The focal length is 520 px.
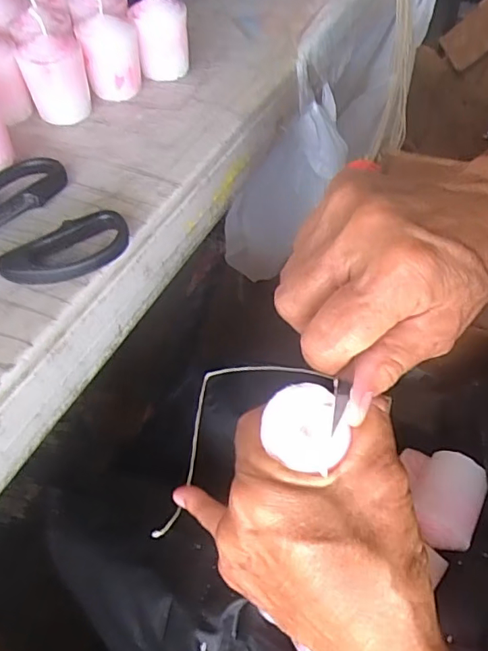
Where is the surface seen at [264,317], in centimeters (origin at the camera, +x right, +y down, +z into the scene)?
(4.0, -1.6, 102.3)

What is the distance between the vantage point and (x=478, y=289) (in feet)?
0.665

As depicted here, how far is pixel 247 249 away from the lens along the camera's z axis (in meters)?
0.694

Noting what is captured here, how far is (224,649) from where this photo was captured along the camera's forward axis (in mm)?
281

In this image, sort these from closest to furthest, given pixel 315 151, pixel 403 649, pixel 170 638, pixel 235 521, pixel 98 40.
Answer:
1. pixel 403 649
2. pixel 235 521
3. pixel 170 638
4. pixel 98 40
5. pixel 315 151

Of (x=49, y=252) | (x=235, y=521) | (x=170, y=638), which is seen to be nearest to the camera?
(x=235, y=521)

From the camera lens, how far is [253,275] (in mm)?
707

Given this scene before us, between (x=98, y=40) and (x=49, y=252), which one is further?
(x=98, y=40)

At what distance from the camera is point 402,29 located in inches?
20.79

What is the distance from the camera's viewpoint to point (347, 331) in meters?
0.189

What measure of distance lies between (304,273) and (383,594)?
0.395ft

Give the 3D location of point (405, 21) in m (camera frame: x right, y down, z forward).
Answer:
(0.162, -0.305, 0.524)

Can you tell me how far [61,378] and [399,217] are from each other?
0.166 m

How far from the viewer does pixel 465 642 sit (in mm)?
252

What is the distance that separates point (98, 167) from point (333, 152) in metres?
0.239

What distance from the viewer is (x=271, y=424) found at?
20.5 cm

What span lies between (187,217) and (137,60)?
0.400ft

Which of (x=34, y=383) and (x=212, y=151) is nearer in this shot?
(x=34, y=383)

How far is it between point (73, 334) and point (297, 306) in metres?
0.108

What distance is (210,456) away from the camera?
38.6 cm

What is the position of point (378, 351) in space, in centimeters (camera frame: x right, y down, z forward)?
(5.2, 1.0, 19.9)

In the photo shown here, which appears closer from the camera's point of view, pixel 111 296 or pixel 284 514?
pixel 284 514

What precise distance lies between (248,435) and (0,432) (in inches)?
4.16
